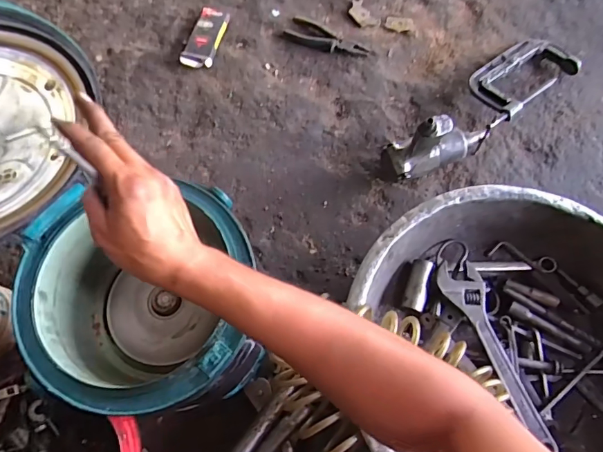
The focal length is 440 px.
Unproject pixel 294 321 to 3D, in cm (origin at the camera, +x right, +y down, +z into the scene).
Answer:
(-0.5, 7.9, 36.4)

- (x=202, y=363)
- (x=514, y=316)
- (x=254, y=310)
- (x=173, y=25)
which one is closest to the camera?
(x=254, y=310)

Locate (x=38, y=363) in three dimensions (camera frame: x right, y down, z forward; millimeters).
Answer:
(-280, 147, 465)

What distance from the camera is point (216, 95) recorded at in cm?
83.8

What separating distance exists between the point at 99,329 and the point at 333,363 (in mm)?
390

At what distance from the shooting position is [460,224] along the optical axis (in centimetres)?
68.5

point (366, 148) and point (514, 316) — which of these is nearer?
point (514, 316)

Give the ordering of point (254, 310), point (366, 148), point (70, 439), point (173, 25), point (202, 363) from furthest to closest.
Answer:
1. point (173, 25)
2. point (366, 148)
3. point (70, 439)
4. point (202, 363)
5. point (254, 310)

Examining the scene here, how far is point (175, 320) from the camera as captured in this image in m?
0.592

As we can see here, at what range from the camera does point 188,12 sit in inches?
35.45

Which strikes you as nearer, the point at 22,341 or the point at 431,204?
the point at 22,341

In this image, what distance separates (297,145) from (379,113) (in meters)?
0.173

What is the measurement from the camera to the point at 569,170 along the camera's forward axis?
77.8cm

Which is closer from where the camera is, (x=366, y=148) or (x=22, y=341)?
(x=22, y=341)

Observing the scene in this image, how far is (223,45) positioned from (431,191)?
498 mm

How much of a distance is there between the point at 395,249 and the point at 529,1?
2.191 ft

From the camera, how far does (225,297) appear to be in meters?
0.369

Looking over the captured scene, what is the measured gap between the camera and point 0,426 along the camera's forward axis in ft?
1.934

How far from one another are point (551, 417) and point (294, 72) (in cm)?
72.5

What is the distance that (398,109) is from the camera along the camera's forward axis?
0.833 m

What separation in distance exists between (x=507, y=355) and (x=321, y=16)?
28.74 inches

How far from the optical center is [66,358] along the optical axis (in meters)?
0.491

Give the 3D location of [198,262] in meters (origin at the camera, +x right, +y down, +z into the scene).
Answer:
(-0.089, 0.031, 0.379)
